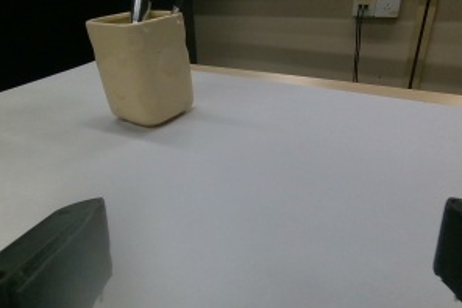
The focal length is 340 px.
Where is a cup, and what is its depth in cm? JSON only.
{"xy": [139, 71], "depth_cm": 34.1}
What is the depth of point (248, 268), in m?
0.204
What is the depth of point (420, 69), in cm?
134.6
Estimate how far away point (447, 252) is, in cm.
8.9
